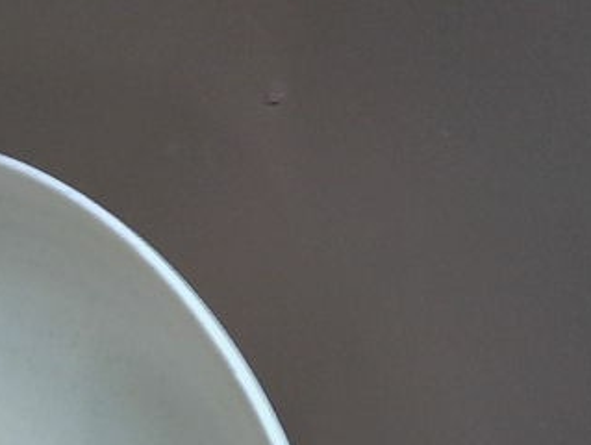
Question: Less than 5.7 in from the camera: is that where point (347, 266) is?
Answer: No

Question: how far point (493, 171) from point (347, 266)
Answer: Approximately 1.7 in

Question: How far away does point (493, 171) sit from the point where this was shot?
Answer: Approximately 8.3 in

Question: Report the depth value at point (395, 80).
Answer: Approximately 8.7 in

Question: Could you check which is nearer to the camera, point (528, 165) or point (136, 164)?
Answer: Point (528, 165)

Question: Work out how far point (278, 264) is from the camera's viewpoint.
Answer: Approximately 9.0 in

